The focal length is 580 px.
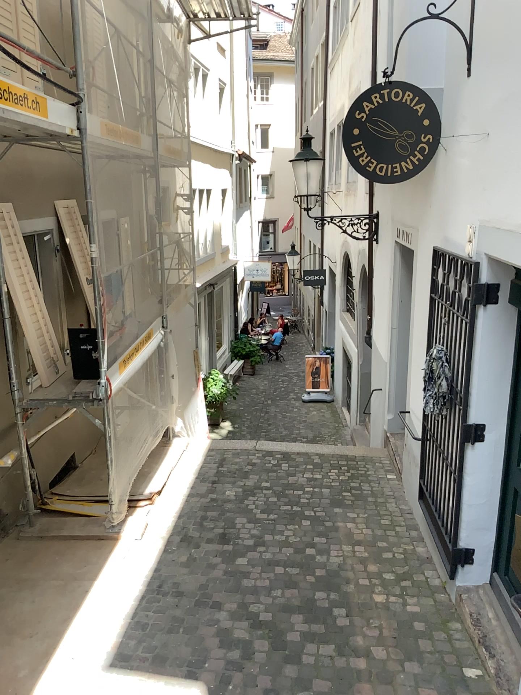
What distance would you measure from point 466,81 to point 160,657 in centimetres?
374

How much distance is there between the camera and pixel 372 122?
359 centimetres

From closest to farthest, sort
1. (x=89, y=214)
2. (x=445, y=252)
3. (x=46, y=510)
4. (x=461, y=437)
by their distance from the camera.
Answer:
(x=461, y=437), (x=445, y=252), (x=89, y=214), (x=46, y=510)

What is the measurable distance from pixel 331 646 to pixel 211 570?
3.82 ft

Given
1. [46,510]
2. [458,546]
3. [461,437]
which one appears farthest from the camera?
[46,510]

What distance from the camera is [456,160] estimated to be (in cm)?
385

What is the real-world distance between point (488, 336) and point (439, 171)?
1.47 metres

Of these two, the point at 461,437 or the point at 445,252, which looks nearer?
the point at 461,437

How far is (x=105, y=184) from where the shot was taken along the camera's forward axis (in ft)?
14.9

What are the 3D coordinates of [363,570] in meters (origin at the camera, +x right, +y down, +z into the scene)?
(0.75, 1.64, 4.24)

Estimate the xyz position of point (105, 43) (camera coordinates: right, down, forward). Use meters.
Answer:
(-1.20, -2.32, 4.45)

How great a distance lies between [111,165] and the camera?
4.60 meters

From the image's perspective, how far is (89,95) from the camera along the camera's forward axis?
4184 millimetres

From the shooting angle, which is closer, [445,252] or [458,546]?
[458,546]

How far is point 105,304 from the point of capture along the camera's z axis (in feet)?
15.5

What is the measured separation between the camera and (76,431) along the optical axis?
4.88 meters

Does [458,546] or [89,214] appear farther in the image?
[89,214]

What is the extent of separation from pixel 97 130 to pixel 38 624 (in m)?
3.43

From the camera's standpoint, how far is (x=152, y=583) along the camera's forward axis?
402cm

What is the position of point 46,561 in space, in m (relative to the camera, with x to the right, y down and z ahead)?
(-1.59, 1.60, 4.28)

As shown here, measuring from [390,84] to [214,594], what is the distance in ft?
11.4

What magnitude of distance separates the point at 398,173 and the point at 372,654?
9.36 feet

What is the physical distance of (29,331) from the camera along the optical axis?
15.7 ft
